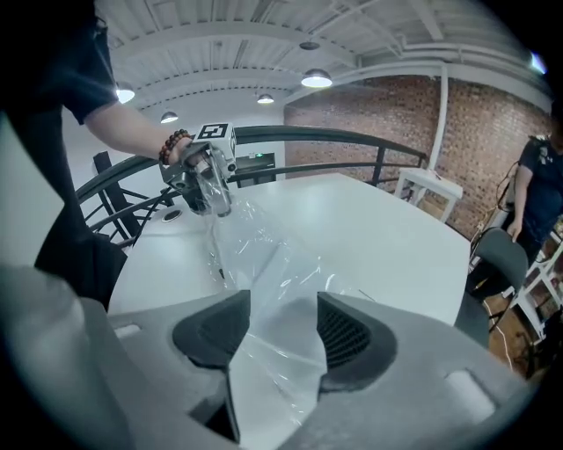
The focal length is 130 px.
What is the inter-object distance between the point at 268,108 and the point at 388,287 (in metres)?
6.17

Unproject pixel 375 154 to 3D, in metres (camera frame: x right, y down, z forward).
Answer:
(2.000, -1.554, 2.328)

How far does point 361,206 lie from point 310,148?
14.946 feet

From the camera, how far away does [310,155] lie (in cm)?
411.1

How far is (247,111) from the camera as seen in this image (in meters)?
3.93

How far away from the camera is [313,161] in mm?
4083

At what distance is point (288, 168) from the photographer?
2.417 feet

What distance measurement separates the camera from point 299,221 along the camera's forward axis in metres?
0.29

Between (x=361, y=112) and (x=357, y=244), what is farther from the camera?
(x=361, y=112)

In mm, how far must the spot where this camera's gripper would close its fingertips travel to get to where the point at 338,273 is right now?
111

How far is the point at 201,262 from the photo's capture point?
201 mm

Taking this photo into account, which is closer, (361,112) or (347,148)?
(361,112)

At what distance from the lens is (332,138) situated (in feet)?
2.35

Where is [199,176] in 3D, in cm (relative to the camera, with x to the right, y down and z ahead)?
(-13.5, -8.1, 18.8)

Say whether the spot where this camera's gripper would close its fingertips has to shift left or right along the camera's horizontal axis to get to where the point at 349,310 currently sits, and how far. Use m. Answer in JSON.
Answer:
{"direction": "right", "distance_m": 0.042}

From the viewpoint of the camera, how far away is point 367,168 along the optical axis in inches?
103.68

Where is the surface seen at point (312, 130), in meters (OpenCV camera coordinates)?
(0.168, -0.535, 0.641)

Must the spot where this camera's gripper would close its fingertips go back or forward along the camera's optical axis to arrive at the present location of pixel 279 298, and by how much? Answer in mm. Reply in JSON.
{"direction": "forward", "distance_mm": 40}

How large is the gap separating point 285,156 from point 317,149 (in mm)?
2072

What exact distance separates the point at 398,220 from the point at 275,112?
6099mm

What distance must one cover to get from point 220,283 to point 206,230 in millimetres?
147

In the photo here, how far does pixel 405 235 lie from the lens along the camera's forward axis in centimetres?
22.7

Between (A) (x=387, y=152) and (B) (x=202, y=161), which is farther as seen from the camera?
(A) (x=387, y=152)

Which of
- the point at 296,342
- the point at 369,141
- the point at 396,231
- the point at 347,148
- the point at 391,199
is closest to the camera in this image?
the point at 296,342

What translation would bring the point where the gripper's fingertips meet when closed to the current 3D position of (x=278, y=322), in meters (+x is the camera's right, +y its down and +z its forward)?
(0.002, 0.051, 0.020)

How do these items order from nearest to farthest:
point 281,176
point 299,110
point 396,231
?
point 396,231
point 299,110
point 281,176

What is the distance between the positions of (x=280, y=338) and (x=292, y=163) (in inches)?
226.98
